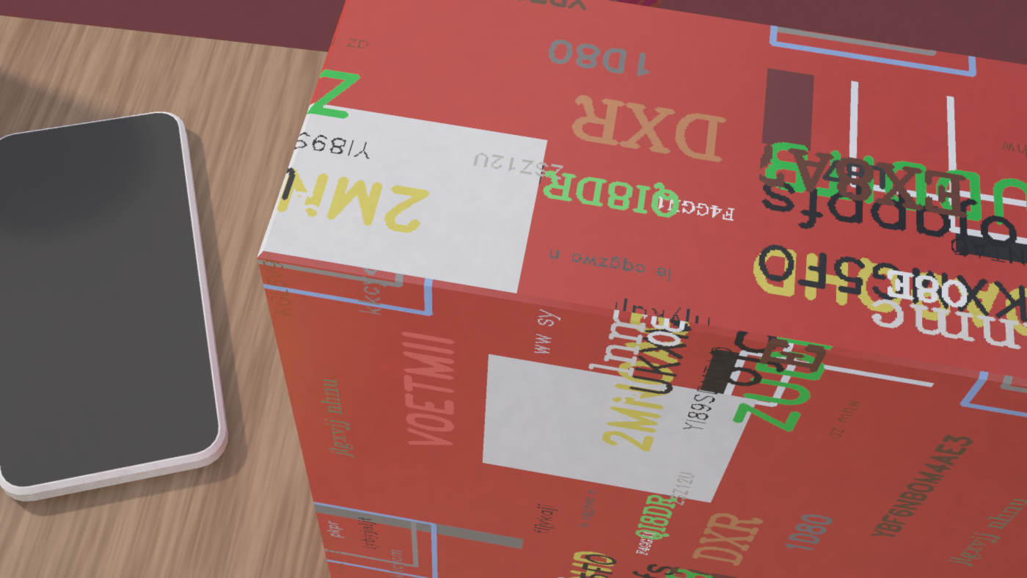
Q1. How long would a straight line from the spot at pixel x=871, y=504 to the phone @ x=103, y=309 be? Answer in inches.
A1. About 11.1in.

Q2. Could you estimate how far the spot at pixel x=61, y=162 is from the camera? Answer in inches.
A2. About 17.5in.

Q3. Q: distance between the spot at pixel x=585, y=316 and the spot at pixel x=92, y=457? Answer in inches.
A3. About 9.9in.

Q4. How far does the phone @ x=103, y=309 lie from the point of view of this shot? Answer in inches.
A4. About 16.2in.

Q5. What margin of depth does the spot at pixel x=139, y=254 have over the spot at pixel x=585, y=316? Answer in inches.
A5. About 9.7in.

